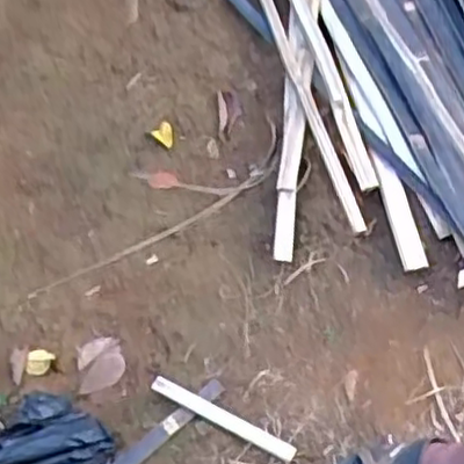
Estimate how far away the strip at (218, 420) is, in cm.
123.6
